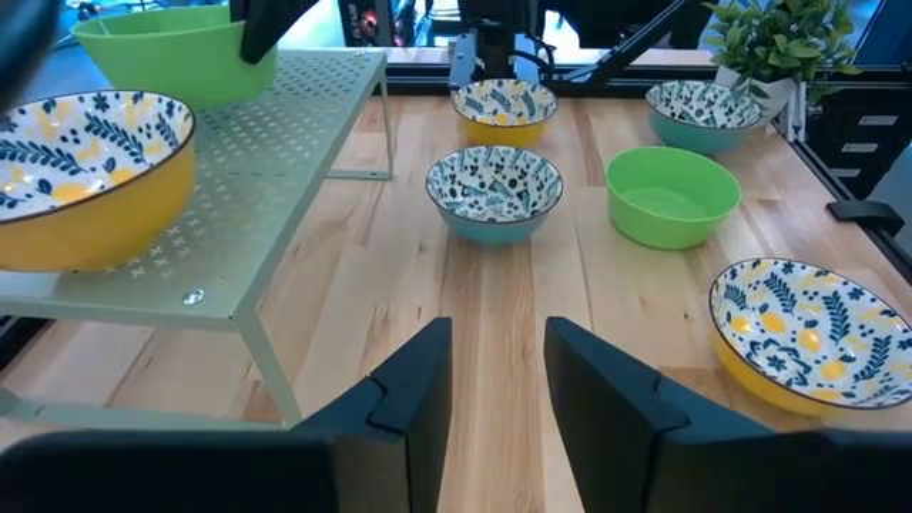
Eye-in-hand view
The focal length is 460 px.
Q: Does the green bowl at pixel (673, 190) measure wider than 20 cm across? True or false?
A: False.
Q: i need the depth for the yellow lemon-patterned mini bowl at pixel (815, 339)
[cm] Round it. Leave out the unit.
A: 33
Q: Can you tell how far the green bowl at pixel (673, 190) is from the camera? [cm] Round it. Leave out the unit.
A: 47
